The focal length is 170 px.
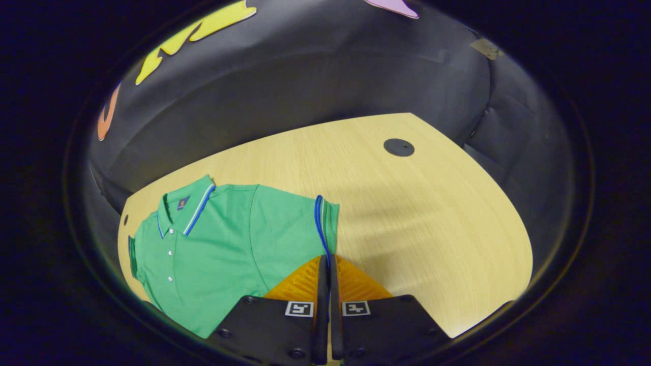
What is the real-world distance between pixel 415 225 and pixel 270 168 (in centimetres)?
22.9

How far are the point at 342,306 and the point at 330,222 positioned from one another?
0.12 metres

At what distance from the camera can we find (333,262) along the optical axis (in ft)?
0.40

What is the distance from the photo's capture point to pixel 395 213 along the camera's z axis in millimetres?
171

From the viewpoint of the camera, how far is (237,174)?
25.8 centimetres

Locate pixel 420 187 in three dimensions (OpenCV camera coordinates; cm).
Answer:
(12.6, 0.0, 19.1)

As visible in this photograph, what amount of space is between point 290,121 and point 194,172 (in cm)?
26.3

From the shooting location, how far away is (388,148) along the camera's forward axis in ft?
0.84

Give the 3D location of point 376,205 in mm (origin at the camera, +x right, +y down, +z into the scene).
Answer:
(58, 24, 183)

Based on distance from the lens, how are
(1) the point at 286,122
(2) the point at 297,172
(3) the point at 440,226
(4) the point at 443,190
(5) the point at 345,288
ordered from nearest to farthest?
(5) the point at 345,288, (3) the point at 440,226, (4) the point at 443,190, (2) the point at 297,172, (1) the point at 286,122

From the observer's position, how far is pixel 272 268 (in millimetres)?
142

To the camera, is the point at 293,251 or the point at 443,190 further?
the point at 443,190

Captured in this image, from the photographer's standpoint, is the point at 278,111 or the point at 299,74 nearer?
the point at 299,74

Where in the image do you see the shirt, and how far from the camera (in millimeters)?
(213, 244), 157 millimeters

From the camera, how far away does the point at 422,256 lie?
130 millimetres

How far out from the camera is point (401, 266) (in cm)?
12.8

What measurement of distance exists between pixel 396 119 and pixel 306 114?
21.3 cm

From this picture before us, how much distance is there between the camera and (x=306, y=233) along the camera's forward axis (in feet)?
0.55
